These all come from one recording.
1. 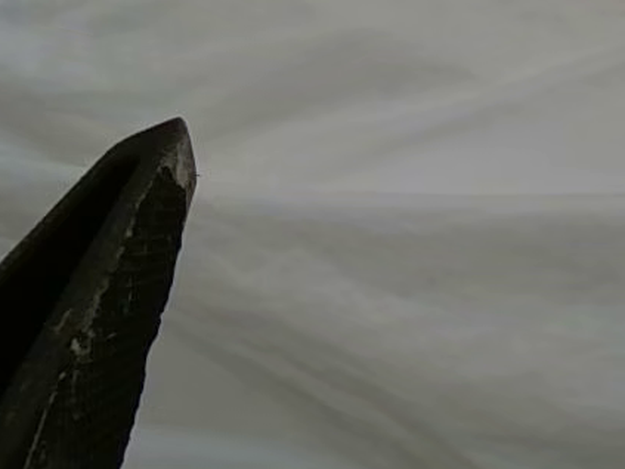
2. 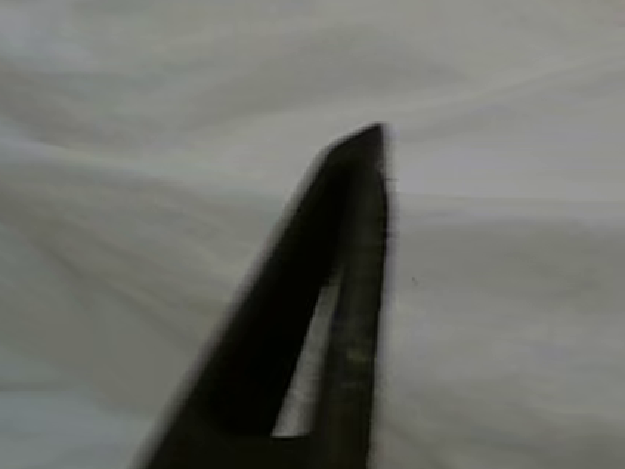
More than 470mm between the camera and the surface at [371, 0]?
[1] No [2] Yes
1
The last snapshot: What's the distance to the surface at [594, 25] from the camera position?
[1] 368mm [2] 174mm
1
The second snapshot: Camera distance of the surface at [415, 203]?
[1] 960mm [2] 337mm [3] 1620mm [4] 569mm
2
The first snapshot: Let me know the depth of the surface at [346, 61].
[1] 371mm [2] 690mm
1
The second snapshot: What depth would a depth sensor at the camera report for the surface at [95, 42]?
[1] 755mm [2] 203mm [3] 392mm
3
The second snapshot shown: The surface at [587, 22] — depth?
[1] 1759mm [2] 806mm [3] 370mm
3
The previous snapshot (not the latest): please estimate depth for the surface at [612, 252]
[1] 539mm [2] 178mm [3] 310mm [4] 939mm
3
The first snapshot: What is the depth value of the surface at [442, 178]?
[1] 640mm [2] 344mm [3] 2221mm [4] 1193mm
2
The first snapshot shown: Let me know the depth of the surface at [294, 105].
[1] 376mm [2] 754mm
1
